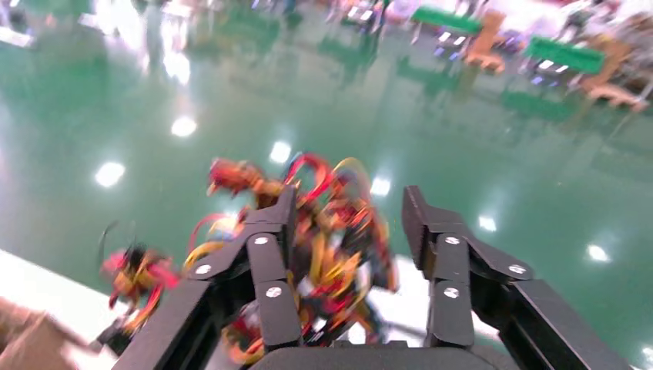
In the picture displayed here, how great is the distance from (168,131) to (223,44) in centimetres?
166.1

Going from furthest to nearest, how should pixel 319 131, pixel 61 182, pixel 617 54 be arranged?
pixel 617 54 > pixel 319 131 > pixel 61 182

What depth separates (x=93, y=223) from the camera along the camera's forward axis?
1350 mm

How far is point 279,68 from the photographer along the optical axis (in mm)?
3007

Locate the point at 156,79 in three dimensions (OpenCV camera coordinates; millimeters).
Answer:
(-1244, -791, 2405)

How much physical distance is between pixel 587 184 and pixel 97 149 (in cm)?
304.1

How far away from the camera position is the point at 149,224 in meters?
1.389

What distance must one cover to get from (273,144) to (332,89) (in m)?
1.066

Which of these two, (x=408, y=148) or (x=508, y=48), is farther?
(x=508, y=48)

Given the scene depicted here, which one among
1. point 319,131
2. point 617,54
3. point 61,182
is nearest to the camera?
point 61,182

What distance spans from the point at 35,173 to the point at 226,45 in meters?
2.152

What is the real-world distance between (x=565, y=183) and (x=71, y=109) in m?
3.167

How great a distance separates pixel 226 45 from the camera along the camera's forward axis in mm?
3193

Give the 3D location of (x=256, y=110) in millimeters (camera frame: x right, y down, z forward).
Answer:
(-508, -543, 2333)

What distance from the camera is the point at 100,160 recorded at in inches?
64.67

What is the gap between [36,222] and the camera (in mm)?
1318

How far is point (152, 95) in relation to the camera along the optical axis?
2.203 m

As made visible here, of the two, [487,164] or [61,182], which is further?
[487,164]

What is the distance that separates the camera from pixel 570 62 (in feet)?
12.811

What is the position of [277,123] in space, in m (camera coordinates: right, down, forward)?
(-0.344, -0.434, 2.243)

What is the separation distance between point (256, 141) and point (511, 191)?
1.630m

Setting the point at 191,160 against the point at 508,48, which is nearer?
the point at 191,160

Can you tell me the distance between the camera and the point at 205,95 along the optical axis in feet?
7.672
